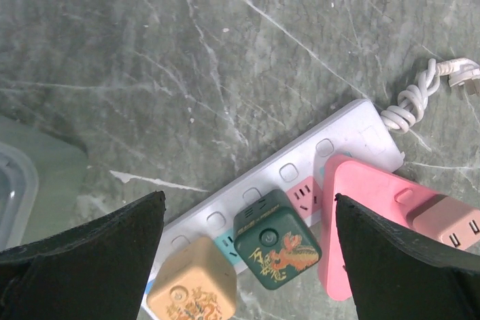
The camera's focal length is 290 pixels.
Operator: Scanning this image left to right, as in English, would you reach the beige plug @ (449, 221) after or before the centre?
Robot: after
Operator: If x runs from the photo's left edge rightward, is the beige plug @ (449, 221)'s x minus the green cube plug @ (276, 237)'s x positive?
Robot: yes
Operator: If a pan meant to centre the white power strip went the wrong way, which edge of the view would the white power strip drift toward, left or right?
Robot: right
Operator: If this photo were flipped left to right, would the pink triangular adapter appear to the left or right of the tan cube plug @ (191, 286)?
Robot: left
Operator: If you scanned the image starting at its right edge, which would you reach last, the green cube plug @ (276, 237) or the pink triangular adapter?
Robot: the green cube plug
Operator: Would the test x < width / 2 evaluate to true for the white power strip?
Robot: no
